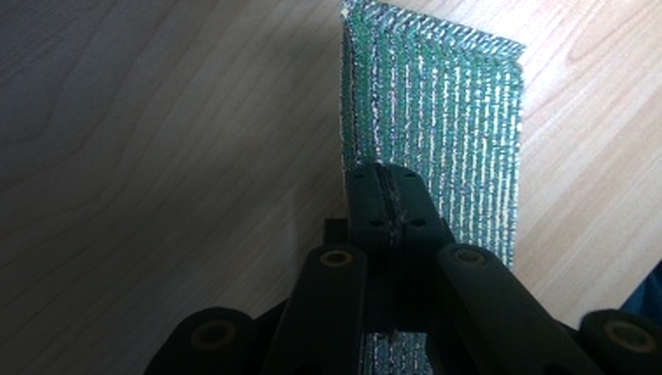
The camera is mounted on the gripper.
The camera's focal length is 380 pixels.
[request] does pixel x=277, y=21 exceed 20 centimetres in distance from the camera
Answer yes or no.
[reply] no
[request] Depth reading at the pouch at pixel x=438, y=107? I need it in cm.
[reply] 12.9 centimetres
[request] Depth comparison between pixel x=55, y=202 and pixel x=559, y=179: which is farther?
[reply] pixel x=559, y=179
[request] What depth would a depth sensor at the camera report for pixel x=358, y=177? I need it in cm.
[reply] 10.9 centimetres
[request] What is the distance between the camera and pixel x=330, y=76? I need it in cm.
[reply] 14.0 centimetres
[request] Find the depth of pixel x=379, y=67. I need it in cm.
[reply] 11.9 centimetres
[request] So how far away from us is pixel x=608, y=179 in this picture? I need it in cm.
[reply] 17.9 centimetres
